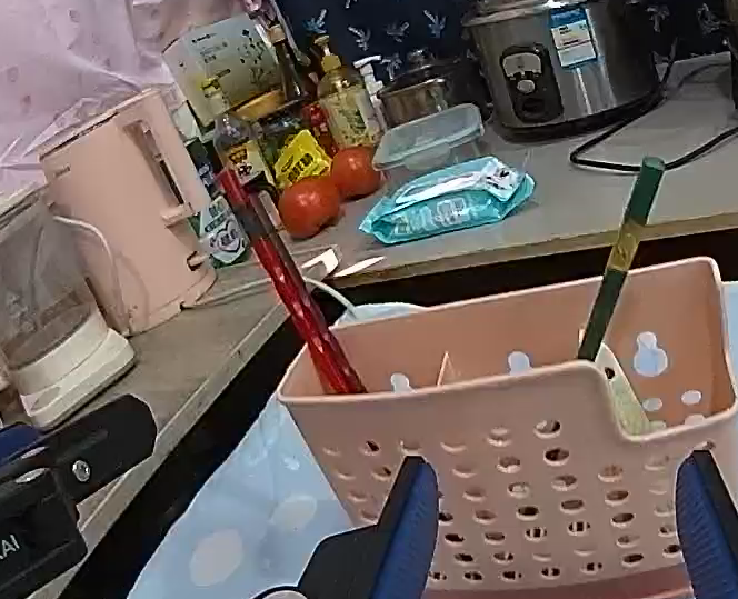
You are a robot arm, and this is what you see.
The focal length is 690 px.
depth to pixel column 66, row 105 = 92.4 centimeters
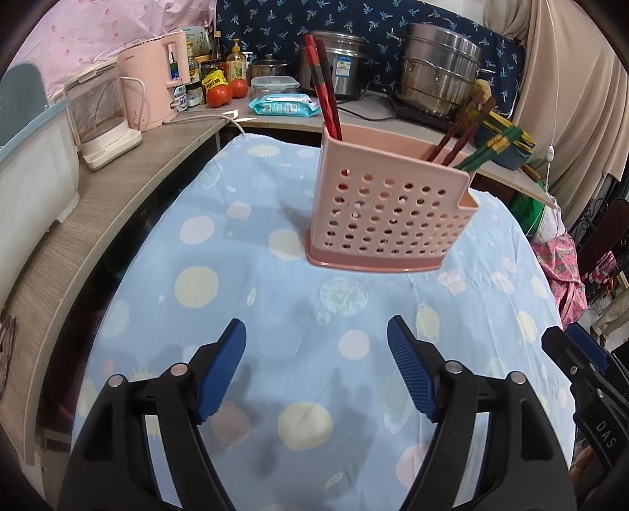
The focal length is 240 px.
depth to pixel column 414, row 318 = 24.3 centimeters
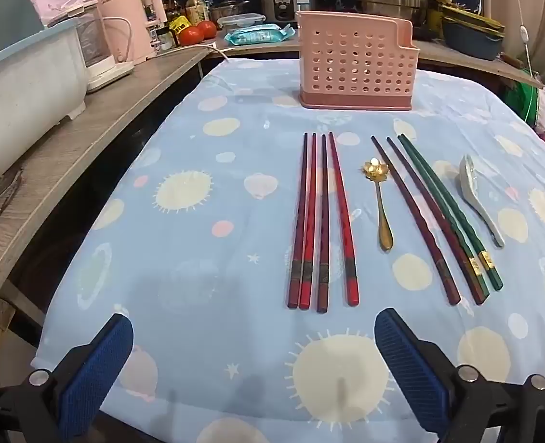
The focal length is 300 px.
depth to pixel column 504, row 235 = 23.4 centimeters
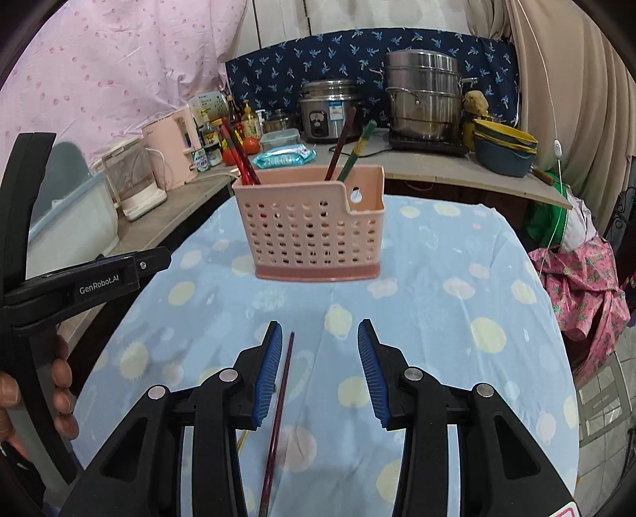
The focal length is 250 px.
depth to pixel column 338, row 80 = 72.2 centimeters
